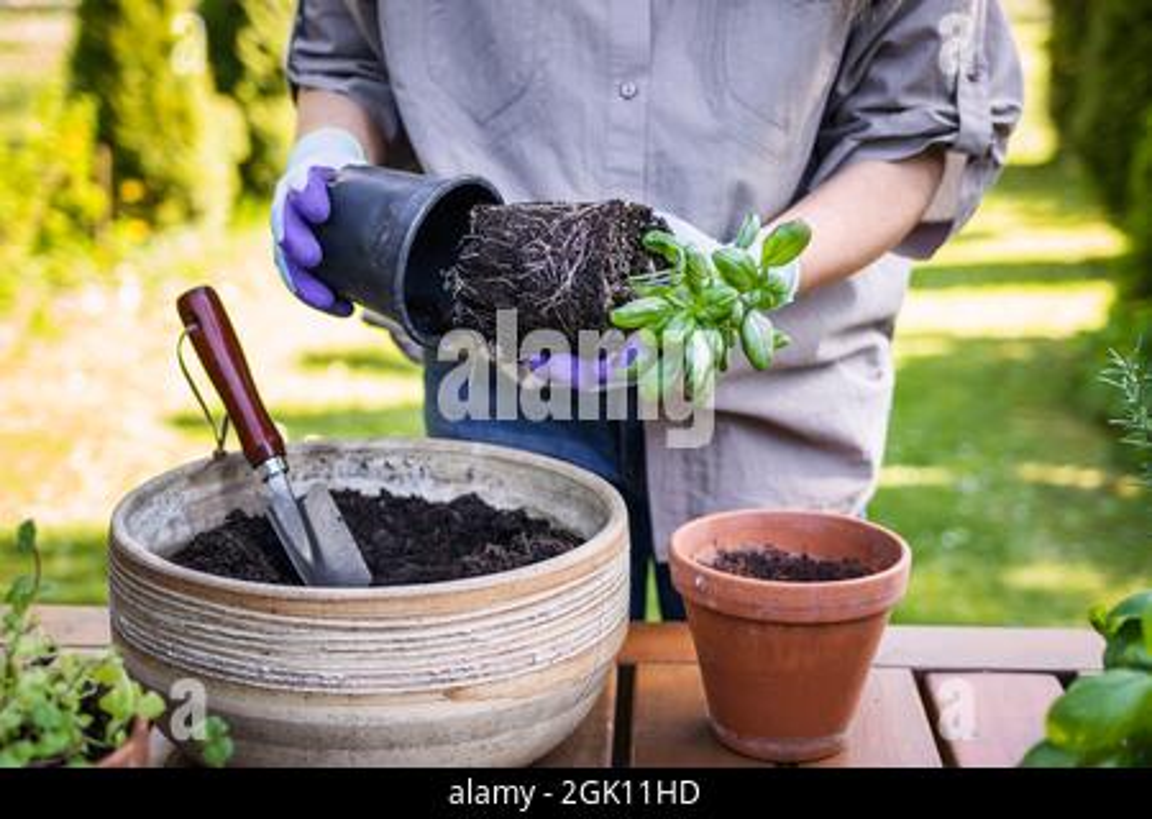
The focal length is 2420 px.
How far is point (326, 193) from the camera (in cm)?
155.2
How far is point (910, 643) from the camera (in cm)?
169.0
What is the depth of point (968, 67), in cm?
172.8
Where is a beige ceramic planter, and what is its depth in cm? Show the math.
Location: (377, 636)
Edges: (111, 605), (623, 625)
Size in pixels = √((623 - 111)² + (625 - 605)²) = 512 px
True size ≈ 28.7 cm
Depth = focal length × true size / size in pixels = 2420 × 28.7 / 512 = 135.7 cm
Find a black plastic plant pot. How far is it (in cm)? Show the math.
Location: (398, 241)
Edges: (390, 316), (405, 175)
Size in pixels = √((405 - 390)² + (316 - 175)²) = 142 px
True size ≈ 8.8 cm
Depth = focal length × true size / size in pixels = 2420 × 8.8 / 142 = 150.0 cm
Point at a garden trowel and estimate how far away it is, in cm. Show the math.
Location: (267, 454)
Edges: (185, 293), (341, 584)
Size in pixels = √((341 - 185)² + (584 - 293)²) = 330 px
True size ≈ 20.4 cm
Depth = focal length × true size / size in pixels = 2420 × 20.4 / 330 = 149.6 cm
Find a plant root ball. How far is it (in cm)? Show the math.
Location: (549, 264)
Edges: (449, 287), (664, 229)
Size in pixels = √((664 - 449)² + (287 - 229)²) = 223 px
True size ≈ 13.2 cm
Depth = focal length × true size / size in pixels = 2420 × 13.2 / 223 = 143.2 cm
